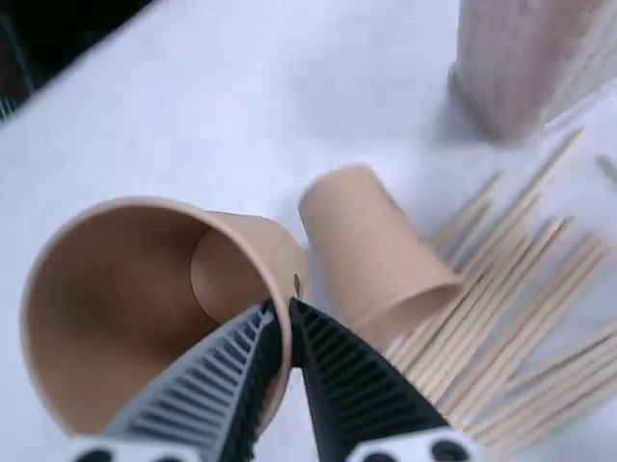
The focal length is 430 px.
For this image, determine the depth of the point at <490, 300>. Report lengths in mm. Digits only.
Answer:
265
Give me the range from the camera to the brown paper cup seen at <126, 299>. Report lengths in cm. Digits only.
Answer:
17.0
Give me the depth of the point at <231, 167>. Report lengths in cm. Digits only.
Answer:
32.9
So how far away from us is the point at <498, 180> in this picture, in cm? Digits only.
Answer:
27.4
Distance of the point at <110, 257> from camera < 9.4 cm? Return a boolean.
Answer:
False
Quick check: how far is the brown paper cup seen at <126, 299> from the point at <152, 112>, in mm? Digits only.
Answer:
232
